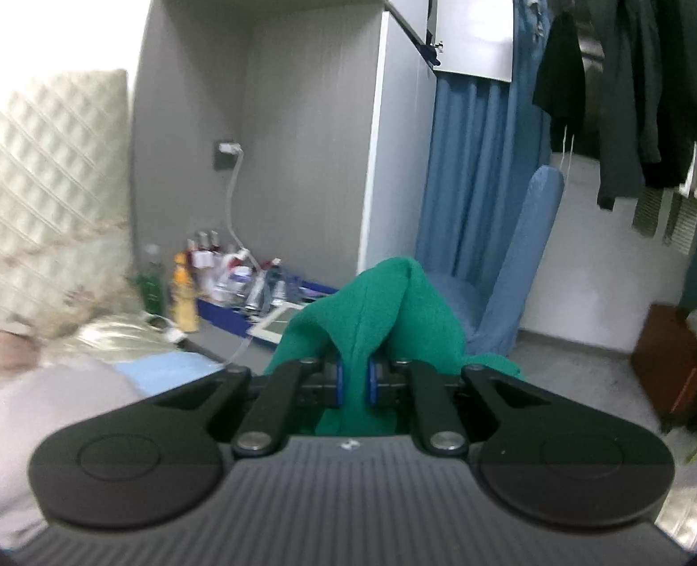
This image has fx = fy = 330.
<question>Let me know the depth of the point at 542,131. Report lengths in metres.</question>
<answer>I'd estimate 1.204 metres.</answer>
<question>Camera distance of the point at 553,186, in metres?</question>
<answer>Approximately 0.891 metres.</answer>
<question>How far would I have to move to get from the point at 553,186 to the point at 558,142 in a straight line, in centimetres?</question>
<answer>Straight line: 46.1 centimetres.</answer>
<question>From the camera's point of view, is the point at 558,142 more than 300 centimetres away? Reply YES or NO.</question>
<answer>NO.</answer>
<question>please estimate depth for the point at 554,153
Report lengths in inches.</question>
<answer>Around 48.1 inches.</answer>
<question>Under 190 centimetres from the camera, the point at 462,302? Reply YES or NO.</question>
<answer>YES.</answer>
